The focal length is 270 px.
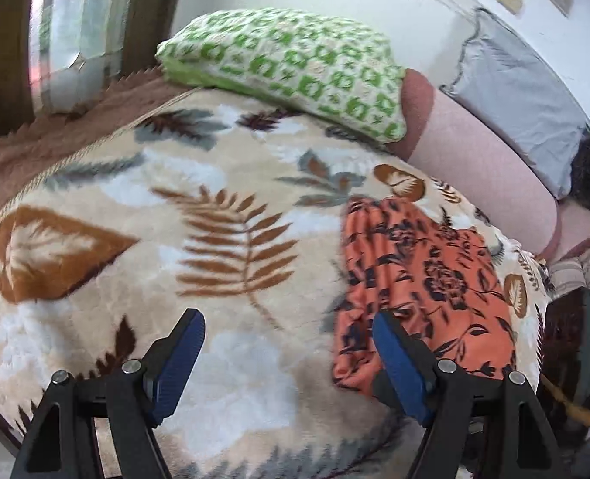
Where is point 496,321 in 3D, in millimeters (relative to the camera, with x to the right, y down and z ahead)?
(258, 103, 258)

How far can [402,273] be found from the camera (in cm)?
24.4

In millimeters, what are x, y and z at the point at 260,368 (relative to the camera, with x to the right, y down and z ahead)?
(-27, 101, 190)

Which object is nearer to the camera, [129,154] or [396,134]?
[129,154]

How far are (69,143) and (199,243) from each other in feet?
0.83

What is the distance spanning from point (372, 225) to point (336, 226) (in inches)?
1.93

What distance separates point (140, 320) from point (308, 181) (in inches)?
11.24

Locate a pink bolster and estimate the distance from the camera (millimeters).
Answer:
[485, 169], 597 millimeters

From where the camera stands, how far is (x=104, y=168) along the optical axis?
0.25 metres

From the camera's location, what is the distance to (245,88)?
0.45 metres

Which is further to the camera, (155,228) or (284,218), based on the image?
(284,218)

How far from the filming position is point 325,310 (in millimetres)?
250

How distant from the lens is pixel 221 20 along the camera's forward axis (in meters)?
0.40

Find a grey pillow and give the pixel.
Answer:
(519,103)

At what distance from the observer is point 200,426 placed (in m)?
0.15

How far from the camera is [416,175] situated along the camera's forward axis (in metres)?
0.58

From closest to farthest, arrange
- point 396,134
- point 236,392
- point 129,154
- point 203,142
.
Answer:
point 236,392 < point 129,154 < point 203,142 < point 396,134

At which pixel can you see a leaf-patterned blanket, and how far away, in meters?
[157, 247], 0.225 meters

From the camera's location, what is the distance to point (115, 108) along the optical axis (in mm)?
336

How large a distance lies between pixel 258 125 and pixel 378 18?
2.183ft
